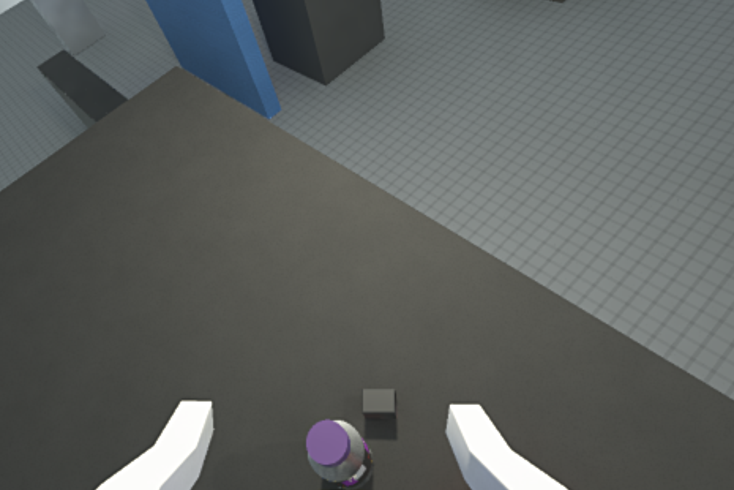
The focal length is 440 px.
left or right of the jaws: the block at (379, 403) The block at (379, 403) lies to the gripper's right.
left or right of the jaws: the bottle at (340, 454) The bottle at (340, 454) lies to the gripper's right.
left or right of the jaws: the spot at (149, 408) The spot at (149, 408) lies to the gripper's left.
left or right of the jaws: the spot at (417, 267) The spot at (417, 267) lies to the gripper's right.
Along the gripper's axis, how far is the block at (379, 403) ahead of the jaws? The forward distance from the fingertips along the gripper's pointing direction to the block at (379, 403) is 20.1 cm.
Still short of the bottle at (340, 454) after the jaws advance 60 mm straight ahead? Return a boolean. true
